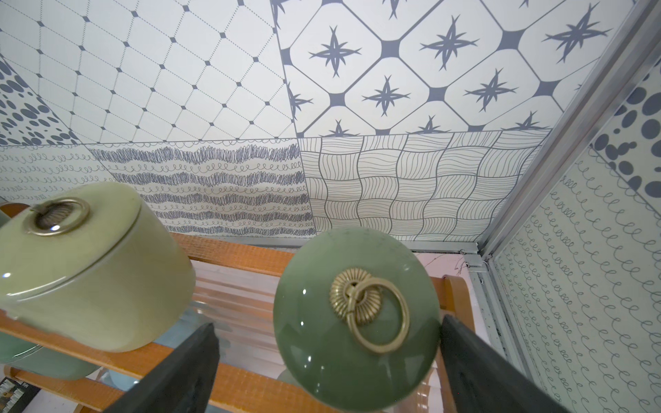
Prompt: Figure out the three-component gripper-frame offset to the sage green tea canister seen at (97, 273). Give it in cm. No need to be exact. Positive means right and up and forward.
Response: -12, 0, 3

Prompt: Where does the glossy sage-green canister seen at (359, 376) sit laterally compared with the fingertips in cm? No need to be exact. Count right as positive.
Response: 1

